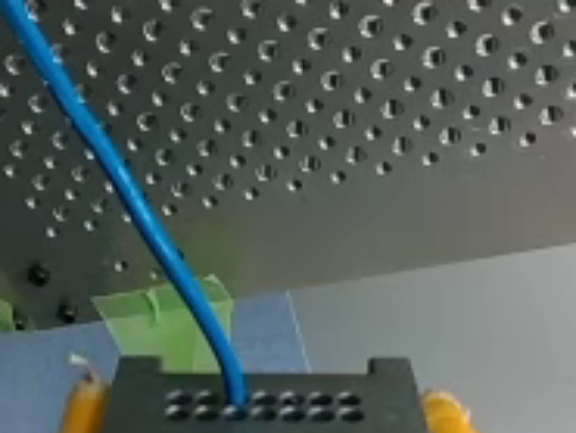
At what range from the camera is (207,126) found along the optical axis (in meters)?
0.397

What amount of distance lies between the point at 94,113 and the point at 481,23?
6.26 inches

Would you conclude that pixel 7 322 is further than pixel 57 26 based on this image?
Yes

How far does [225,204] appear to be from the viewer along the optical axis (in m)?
0.428

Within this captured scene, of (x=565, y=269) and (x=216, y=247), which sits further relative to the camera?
(x=565, y=269)

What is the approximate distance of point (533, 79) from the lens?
376 mm

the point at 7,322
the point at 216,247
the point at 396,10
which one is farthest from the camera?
the point at 7,322

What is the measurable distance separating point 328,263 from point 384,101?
0.099 m

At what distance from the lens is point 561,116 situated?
1.273 ft

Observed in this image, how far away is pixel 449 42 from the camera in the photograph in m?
0.365

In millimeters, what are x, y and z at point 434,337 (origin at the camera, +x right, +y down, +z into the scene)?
(128, 106, 818)

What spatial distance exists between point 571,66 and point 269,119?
120 millimetres

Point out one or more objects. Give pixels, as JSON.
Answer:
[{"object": "cable", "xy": [91, 138]}]

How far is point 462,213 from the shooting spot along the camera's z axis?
42.8 cm

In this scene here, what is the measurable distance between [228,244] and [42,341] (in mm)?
238

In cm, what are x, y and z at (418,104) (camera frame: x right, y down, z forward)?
(5.3, -4.5, 38.5)

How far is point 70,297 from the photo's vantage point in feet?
1.562

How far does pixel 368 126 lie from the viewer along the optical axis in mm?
394
